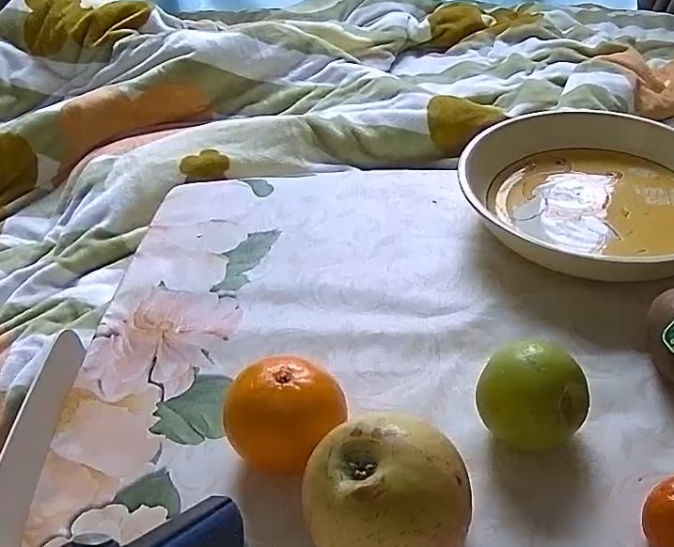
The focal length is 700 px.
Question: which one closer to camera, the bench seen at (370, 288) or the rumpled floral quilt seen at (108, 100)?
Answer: The bench sits closer.

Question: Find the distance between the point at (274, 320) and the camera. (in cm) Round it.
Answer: The camera is 41 centimetres from the point at (274, 320).

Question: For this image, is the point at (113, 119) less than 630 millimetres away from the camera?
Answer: no

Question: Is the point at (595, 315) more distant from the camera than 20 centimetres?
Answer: yes

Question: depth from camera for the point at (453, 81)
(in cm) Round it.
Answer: It's about 109 centimetres away.

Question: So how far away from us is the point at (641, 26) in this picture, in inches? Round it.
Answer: It's 49 inches away.

